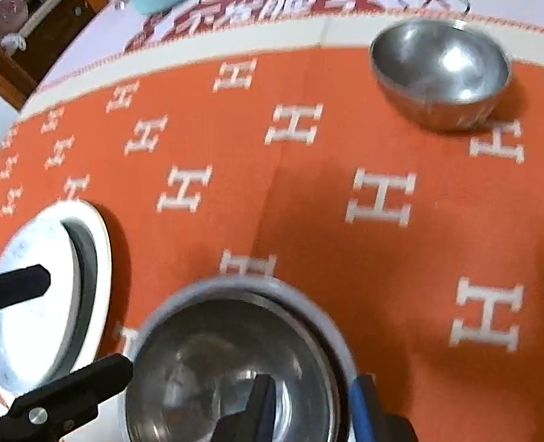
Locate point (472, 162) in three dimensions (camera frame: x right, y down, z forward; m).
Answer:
(0.151, -0.051, 0.248)

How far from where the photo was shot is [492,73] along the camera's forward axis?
22.4 centimetres

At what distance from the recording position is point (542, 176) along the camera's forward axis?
224 mm

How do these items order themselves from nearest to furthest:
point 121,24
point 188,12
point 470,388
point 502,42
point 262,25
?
point 470,388 → point 502,42 → point 262,25 → point 188,12 → point 121,24

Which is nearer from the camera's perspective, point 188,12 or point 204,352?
point 204,352

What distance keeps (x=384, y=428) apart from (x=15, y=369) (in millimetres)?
387

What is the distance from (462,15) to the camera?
0.337m

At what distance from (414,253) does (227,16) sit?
43.3 cm

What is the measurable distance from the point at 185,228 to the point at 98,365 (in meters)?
0.190

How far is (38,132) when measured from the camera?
51.7 cm

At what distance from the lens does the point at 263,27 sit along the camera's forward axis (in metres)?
0.421

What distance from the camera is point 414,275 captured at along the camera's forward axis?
0.224 m

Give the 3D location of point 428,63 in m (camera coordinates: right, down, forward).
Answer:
(0.124, -0.138, 0.264)

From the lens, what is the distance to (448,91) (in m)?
0.257

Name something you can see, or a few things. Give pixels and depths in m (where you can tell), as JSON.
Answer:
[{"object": "white plate", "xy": [32, 345], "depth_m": 0.295}, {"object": "wider steel dish", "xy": [239, 392]}]

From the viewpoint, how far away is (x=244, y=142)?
12.86 inches

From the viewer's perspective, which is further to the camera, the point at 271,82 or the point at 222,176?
the point at 271,82

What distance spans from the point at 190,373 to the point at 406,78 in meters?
0.268
